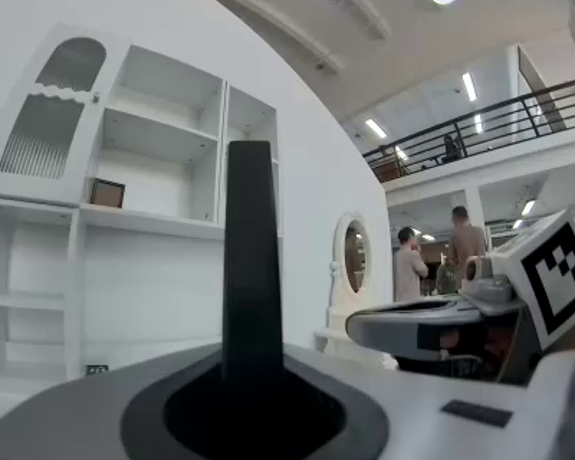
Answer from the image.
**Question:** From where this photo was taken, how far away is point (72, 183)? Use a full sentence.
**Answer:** The depth of point (72, 183) is 36.3 cm.

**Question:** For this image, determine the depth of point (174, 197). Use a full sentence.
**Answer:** The picture puts point (174, 197) at a depth of 79.2 cm.

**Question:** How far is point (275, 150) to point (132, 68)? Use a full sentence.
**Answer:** As the crow flies, point (275, 150) to point (132, 68) is 67.9 cm.

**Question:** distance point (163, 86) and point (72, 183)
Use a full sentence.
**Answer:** As the crow flies, point (163, 86) to point (72, 183) is 61.5 cm.

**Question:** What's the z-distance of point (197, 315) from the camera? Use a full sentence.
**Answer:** The picture puts point (197, 315) at a depth of 79.9 cm.

